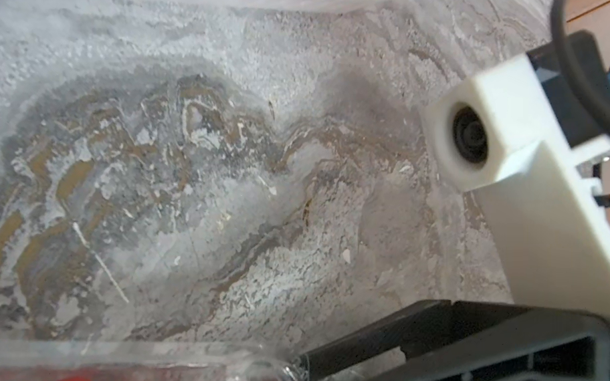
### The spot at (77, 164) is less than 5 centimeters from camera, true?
No

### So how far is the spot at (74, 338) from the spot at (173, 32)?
100 millimeters

